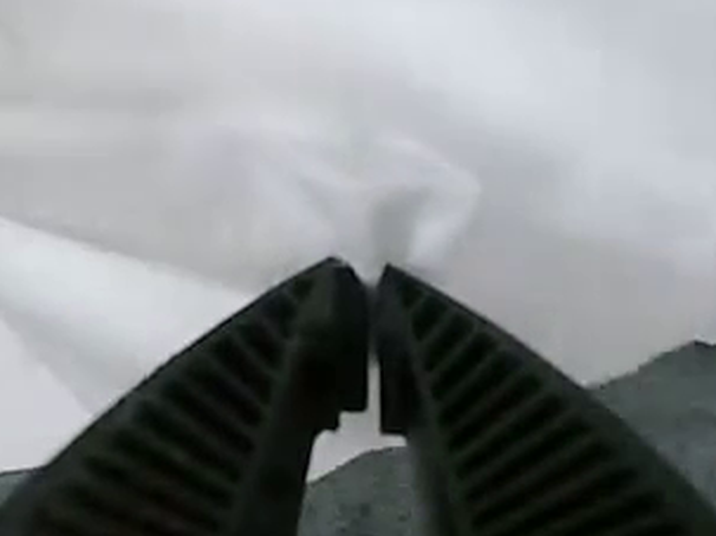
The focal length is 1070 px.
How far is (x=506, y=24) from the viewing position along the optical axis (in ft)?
0.47

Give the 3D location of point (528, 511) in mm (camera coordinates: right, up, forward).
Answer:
(15, -21, 94)

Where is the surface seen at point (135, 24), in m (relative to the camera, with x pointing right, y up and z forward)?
(-0.029, 0.032, 0.141)

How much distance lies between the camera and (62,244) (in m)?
0.16

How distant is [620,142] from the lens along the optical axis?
5.92 inches

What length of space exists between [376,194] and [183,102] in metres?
0.03

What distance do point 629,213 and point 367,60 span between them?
0.04m

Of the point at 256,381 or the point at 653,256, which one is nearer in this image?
the point at 256,381

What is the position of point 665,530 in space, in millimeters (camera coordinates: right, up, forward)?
(26, -22, 91)

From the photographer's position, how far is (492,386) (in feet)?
0.37

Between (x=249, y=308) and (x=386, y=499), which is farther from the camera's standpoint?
(x=386, y=499)

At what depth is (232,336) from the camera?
0.12m

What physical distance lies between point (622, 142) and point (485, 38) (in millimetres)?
25

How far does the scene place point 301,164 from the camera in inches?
5.84

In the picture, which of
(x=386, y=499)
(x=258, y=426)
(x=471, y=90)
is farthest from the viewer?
(x=386, y=499)

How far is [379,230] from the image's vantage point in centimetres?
15.1

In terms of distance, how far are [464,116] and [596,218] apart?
0.03m

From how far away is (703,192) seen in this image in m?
0.15

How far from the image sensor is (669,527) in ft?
0.30

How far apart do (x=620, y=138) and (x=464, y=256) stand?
0.03 m

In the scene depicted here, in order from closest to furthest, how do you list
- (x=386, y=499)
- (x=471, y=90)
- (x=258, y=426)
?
1. (x=258, y=426)
2. (x=471, y=90)
3. (x=386, y=499)

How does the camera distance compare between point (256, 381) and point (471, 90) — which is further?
point (471, 90)
